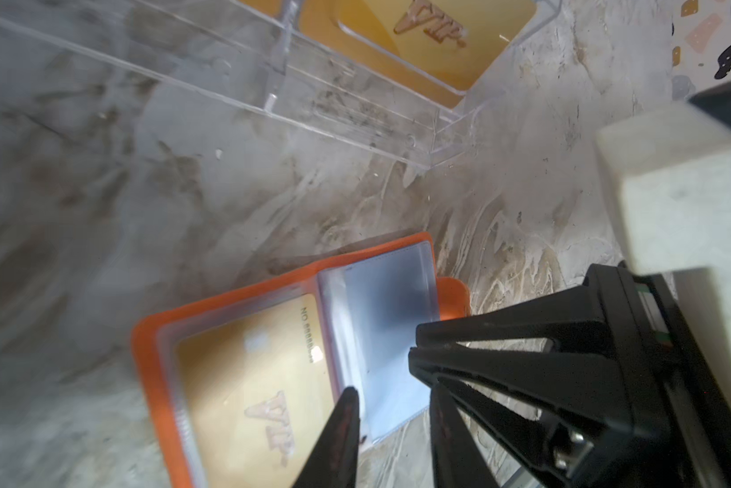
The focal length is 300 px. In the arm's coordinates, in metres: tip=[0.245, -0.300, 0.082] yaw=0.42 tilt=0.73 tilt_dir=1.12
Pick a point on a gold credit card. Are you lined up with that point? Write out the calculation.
Gold credit card: pixel (250, 393)
Where the gripper would land if lowered straight down: (320, 347)
Error right in the image ≈ -0.031 m
Error up in the image ≈ -0.011 m
Image right, in the arm's axes = (cos(yaw), sin(yaw)) = (cos(0.42), sin(0.42)) = (0.913, 0.408)
Image up, in the arm's axes = (-sin(yaw), cos(yaw)) = (-0.408, 0.913)
Move = error right · image right + error up · image up = -0.031 · (0.913, 0.408) + (-0.011) · (-0.408, 0.913) = (-0.024, -0.023) m
Goal = tip + move = (0.245, -0.300) + (-0.024, -0.023) = (0.221, -0.323) m
Distance to move = √((-0.024)² + (-0.023)²) = 0.033 m
Lined up (within 0.02 m)? 0.033 ≥ 0.02, so no
